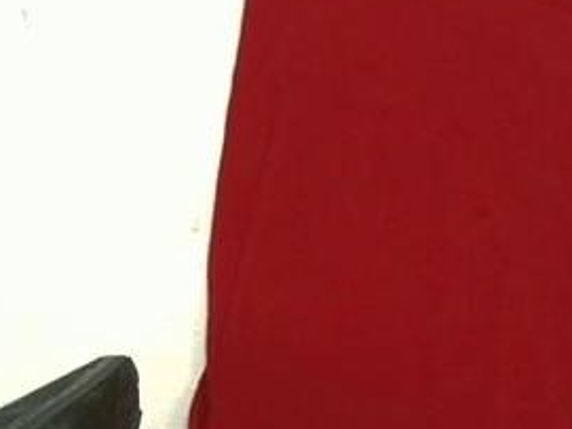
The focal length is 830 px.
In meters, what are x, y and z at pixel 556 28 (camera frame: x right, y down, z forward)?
(0.173, -0.119, 0.524)

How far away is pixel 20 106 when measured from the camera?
15.52 inches

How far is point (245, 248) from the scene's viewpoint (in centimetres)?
38.6

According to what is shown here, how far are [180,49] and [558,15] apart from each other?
25.2cm

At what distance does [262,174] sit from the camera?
40.9cm

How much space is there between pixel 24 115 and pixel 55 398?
11.42 inches

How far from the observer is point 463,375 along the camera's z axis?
1.252ft

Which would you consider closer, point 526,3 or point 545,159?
point 545,159

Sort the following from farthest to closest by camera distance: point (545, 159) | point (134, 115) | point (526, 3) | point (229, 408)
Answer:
point (526, 3), point (545, 159), point (134, 115), point (229, 408)

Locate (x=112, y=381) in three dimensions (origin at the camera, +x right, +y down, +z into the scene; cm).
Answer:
(-2.8, 2.7, 13.9)

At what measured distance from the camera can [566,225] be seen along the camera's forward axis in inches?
17.53

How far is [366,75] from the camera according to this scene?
1.504 feet

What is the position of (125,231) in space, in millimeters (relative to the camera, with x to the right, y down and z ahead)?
(-69, 8, 377)

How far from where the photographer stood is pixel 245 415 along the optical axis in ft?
1.134

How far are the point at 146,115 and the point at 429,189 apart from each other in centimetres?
14.6

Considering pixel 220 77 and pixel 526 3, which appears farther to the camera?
pixel 526 3

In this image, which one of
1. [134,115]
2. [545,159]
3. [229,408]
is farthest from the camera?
[545,159]

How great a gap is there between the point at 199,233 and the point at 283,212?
4.2 centimetres

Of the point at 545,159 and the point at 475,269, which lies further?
the point at 545,159

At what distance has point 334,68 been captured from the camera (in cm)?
45.5

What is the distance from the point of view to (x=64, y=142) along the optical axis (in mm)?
391

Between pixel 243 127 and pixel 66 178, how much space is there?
8.9cm

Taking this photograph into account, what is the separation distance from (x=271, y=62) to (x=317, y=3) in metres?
0.055
